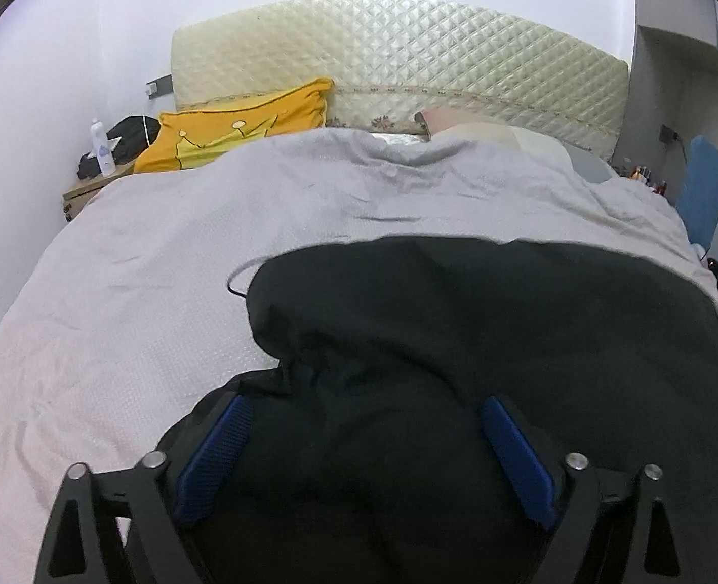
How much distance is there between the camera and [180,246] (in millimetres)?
396

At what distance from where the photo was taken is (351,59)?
797 millimetres

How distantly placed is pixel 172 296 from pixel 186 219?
16.4 centimetres

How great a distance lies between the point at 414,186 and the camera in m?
0.540

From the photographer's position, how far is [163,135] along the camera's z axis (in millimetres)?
766

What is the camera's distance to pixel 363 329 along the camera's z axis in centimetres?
12.5

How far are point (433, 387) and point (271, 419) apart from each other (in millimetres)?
66

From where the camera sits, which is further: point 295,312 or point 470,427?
point 295,312

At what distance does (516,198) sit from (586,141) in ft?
2.526

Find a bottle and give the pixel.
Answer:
(103, 147)

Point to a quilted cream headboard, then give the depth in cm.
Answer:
(393, 61), 79.9 cm

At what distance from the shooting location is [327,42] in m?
0.760

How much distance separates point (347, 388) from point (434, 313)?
0.158 feet

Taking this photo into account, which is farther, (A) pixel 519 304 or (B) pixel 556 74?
(B) pixel 556 74

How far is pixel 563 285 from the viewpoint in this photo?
12.5 centimetres

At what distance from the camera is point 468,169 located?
55.9 cm

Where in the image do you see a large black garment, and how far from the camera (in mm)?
(468, 329), 128 mm

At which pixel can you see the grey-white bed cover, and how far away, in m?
(139, 278), 0.364 m

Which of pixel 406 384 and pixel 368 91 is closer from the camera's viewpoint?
pixel 406 384

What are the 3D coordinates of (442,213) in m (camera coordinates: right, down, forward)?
(0.136, -0.129, 0.490)

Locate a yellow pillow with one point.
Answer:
[235,127]

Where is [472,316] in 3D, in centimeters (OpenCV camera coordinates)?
(5.0, 1.0, 13.0)
